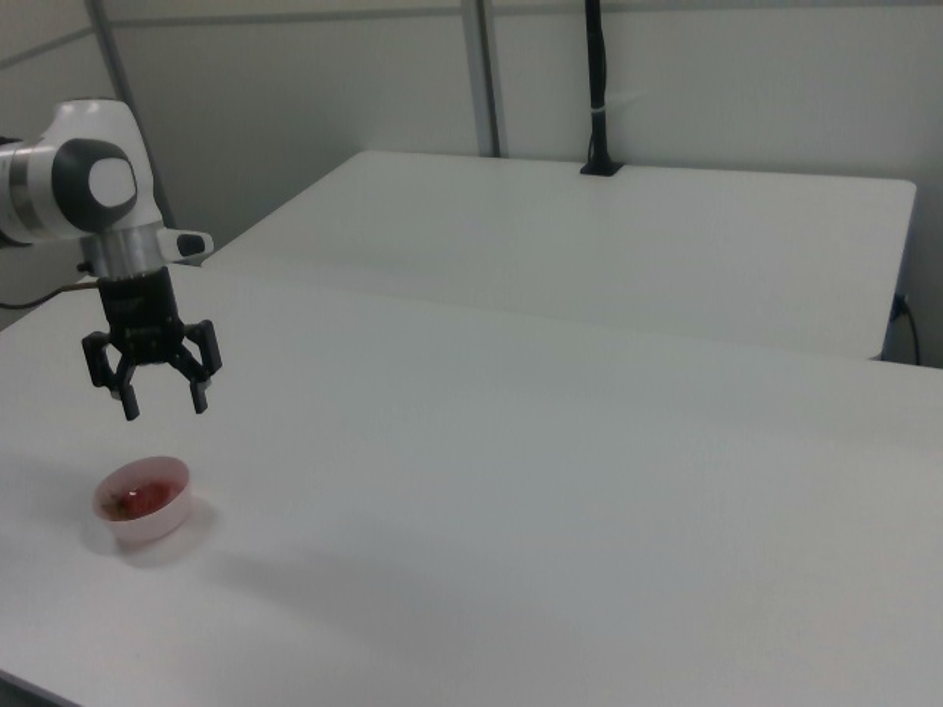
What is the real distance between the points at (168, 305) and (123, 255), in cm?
7.6
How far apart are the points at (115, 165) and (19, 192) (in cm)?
9.0
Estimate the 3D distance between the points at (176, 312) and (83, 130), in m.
0.219
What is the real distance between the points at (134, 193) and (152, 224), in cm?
5.5
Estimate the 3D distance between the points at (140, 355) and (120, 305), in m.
0.070
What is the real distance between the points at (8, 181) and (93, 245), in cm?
12.1
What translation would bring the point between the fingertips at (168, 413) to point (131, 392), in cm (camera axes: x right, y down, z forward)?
-4.2, -2.4, -0.2
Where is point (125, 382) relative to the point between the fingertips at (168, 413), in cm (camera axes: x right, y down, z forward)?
-4.5, -3.6, -1.0
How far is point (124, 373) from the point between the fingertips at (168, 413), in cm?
6.9
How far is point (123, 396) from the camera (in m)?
1.021
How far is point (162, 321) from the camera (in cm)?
98.7
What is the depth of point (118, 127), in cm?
90.7
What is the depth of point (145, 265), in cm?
94.7
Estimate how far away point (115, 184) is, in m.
0.867
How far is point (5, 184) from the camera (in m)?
0.824
